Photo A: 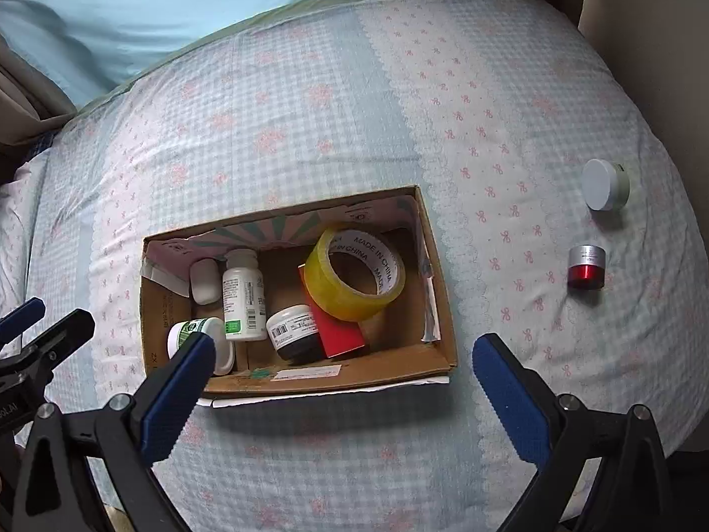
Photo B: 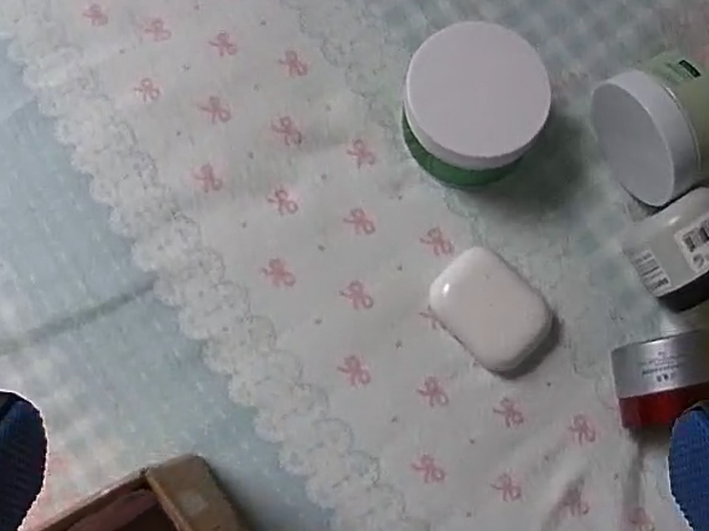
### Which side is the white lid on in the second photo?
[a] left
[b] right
b

